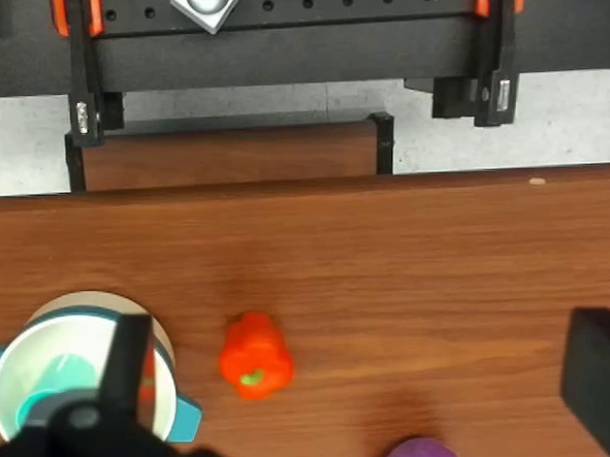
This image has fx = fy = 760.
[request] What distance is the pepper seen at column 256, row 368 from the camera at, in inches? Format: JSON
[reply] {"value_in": 19.9}
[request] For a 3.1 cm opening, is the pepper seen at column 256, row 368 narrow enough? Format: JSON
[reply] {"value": false}
